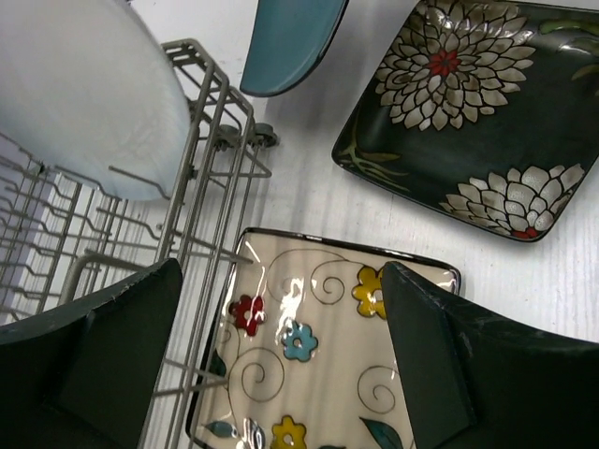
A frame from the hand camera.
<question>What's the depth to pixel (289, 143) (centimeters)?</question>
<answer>Roughly 40.8cm.</answer>
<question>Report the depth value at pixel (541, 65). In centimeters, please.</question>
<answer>I'd say 30.4cm.</answer>
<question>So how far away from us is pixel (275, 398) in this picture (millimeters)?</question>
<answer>325mm.</answer>
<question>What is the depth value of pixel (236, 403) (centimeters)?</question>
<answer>About 33.8cm.</answer>
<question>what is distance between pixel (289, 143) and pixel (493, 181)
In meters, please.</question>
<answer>approx 0.208m</answer>
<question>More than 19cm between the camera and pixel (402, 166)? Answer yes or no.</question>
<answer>Yes</answer>
